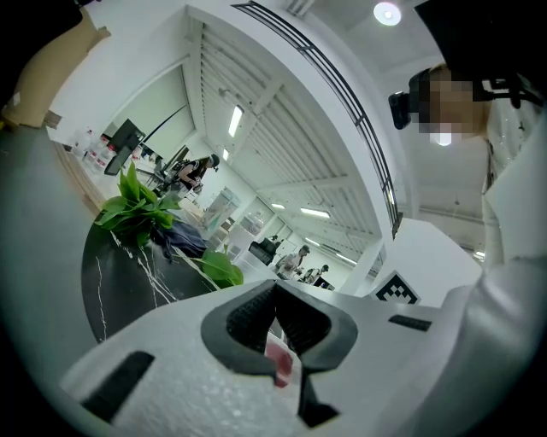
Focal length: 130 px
camera-to-pixel (232,142) distance: 12.5 ft
pixel (232,142) ↔ pixel (314,211) distance: 11.3 ft
camera-to-pixel (314,211) distance: 12.3 ft
Euclidean distance pixel (228,183) to pixel (298,230): 11.9 ft
pixel (347,224) depth (from camera): 11.0 ft
pixel (228,183) depth value: 17.6 ft
